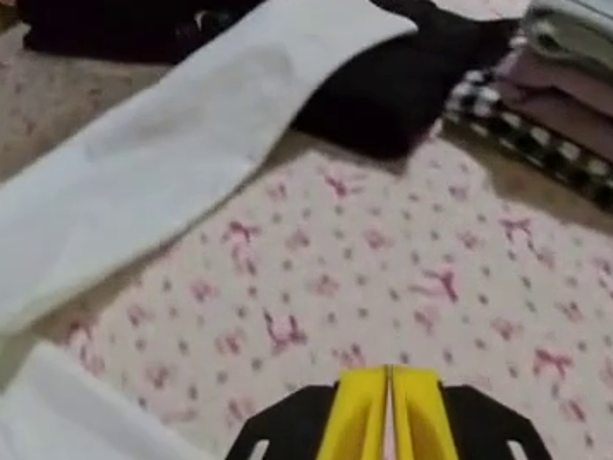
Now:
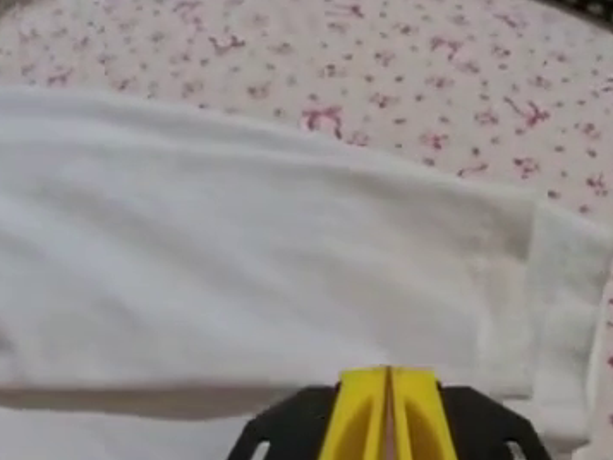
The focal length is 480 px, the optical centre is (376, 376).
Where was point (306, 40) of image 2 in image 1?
[383, 343]
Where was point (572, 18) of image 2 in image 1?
out of view
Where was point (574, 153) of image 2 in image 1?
out of view
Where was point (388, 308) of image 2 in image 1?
out of view
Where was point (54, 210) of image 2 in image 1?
out of view
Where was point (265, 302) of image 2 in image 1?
out of view
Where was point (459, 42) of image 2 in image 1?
[567, 357]
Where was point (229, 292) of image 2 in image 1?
out of view
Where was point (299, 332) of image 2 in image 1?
out of view
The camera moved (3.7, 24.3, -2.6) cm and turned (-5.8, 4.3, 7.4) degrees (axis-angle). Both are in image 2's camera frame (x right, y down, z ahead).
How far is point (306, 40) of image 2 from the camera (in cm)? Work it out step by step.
In image 1: (383, 343)
Lens distortion: too large to triangulate
Estimated depth: about 37.0 cm
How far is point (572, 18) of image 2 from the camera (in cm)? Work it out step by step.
In image 1: out of view, so can't triangulate
Estimated depth: about 42.6 cm
